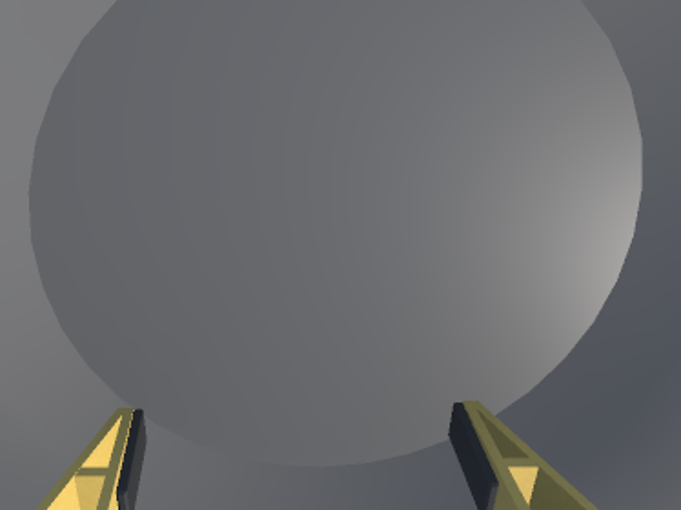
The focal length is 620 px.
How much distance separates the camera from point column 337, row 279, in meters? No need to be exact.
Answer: About 0.13 meters.
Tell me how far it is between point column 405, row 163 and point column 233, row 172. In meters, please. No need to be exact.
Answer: Estimated: 0.03 meters.
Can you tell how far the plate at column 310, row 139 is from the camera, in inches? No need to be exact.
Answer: Approximately 5 inches.
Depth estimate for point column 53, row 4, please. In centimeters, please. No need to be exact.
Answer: About 9 centimeters from the camera.
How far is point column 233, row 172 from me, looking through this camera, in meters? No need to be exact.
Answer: Close to 0.12 meters.
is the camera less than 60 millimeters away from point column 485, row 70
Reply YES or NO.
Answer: NO
